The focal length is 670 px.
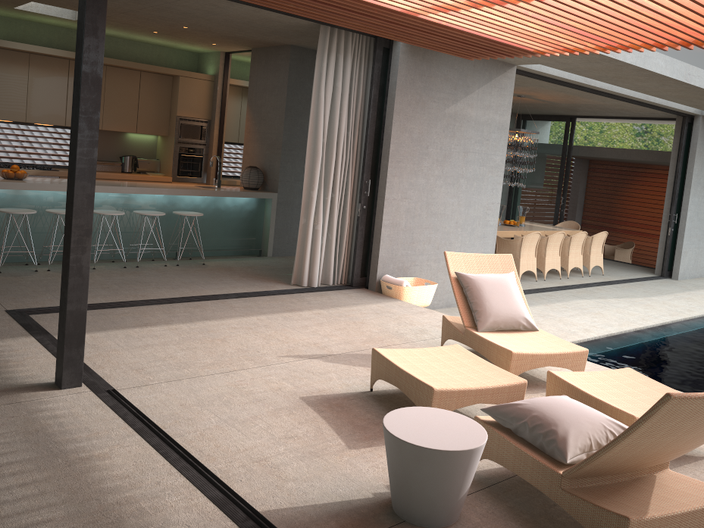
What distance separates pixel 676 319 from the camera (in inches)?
375

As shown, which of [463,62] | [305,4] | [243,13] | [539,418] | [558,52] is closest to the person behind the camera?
[539,418]

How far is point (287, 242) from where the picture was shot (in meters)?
9.58

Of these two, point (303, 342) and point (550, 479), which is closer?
point (550, 479)

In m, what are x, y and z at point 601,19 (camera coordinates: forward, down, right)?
(4.93, -1.85, 1.89)

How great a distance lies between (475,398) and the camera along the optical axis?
4061 millimetres

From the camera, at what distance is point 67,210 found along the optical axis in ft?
13.0

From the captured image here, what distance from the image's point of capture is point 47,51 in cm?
888

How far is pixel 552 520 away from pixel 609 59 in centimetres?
612

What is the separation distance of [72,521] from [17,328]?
9.21 ft

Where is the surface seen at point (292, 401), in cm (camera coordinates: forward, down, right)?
(431, 86, -37)

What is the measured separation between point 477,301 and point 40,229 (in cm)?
500

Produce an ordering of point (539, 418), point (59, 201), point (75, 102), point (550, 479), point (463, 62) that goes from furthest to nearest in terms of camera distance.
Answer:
point (463, 62), point (59, 201), point (75, 102), point (539, 418), point (550, 479)

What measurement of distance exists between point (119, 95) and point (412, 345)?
6.51m

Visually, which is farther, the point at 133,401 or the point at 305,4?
the point at 305,4

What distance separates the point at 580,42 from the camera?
5.93 metres

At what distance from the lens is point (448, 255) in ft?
18.8

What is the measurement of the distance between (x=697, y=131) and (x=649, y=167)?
17.9 ft

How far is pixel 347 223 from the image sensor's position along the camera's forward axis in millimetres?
7834

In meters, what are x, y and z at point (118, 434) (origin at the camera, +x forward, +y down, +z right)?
(3.57, 0.88, -1.21)

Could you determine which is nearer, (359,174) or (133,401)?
(133,401)

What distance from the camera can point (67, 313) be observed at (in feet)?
13.1

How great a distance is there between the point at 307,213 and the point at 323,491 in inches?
182
